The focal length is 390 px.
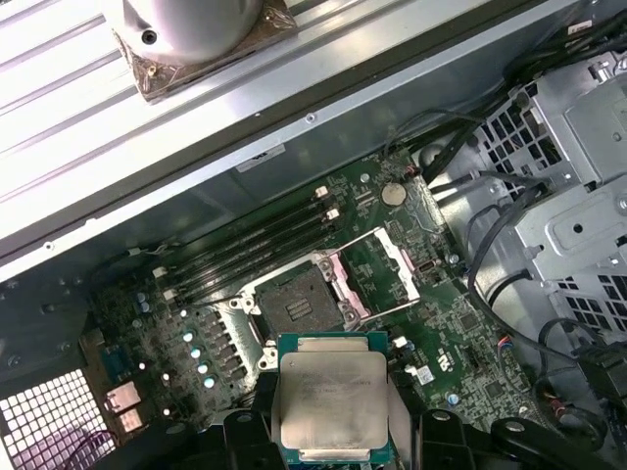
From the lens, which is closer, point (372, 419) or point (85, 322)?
point (372, 419)

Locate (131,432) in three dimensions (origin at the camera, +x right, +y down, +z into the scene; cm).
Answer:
(-13.6, 14.7, 29.2)

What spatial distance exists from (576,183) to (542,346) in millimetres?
130

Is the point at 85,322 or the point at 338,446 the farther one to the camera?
the point at 85,322

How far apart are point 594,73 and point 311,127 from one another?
0.202m

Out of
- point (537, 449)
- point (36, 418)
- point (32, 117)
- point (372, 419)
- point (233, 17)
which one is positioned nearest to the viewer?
point (537, 449)

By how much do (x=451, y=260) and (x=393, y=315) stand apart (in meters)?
0.067

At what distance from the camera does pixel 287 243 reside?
327 millimetres

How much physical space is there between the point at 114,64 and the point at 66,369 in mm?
275

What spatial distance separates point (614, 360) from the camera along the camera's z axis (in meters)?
0.244

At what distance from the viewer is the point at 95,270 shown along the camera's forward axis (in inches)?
10.89

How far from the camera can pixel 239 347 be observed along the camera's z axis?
0.322 metres

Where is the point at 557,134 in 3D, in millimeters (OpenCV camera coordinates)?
(161, -68, 251)

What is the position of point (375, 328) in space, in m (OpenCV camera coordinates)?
(0.052, 0.072, 0.315)

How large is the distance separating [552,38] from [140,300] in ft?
1.169

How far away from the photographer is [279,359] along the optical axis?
15.6 centimetres

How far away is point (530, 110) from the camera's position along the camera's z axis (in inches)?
10.21

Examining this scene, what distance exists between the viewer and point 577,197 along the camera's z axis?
0.806 feet

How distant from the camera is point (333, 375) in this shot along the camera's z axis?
0.154 metres

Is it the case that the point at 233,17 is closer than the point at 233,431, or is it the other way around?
the point at 233,431

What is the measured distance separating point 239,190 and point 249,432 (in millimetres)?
182

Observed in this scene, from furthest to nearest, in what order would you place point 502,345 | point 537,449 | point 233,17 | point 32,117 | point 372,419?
point 32,117, point 233,17, point 502,345, point 372,419, point 537,449

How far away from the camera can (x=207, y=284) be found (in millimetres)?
327
